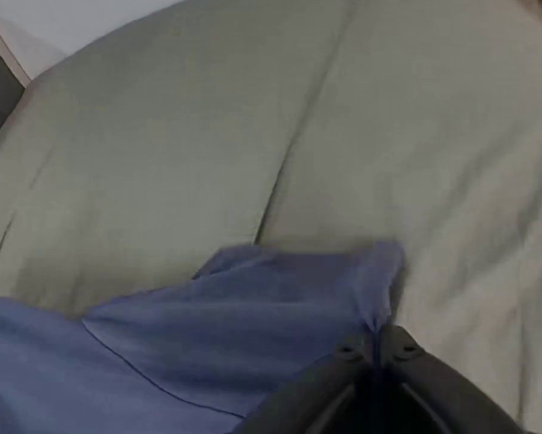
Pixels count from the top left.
Question: 42 cm: is the surface at [367, 214] farther than that from the camera? Write 1 for yes and 0 for no.
Answer: 0

Question: Distance of the surface at [411, 223] relative to the surface at [205, 368]?
Answer: Roughly 18.7 cm.

Question: If I'm looking through this camera, how far away is the surface at [468, 231]?
Answer: Roughly 22.9 cm.

Question: Along the viewing direction, how far away is the surface at [205, 368]?
Answer: Roughly 21.9 cm.

Question: The surface at [478, 425] to the surface at [468, 231], how far?
Answer: Roughly 21.3 cm.

Question: How far is the surface at [411, 223] from where the picture was taken?
Answer: Roughly 25.2 cm.

Question: The surface at [478, 425] and the surface at [494, 270]: how much farther off is the second one?
Answer: Roughly 15.7 cm.

Question: Is the surface at [158, 30] less than 40 cm away from where the picture was taken? Write 1 for yes and 0 for no.
Answer: 0

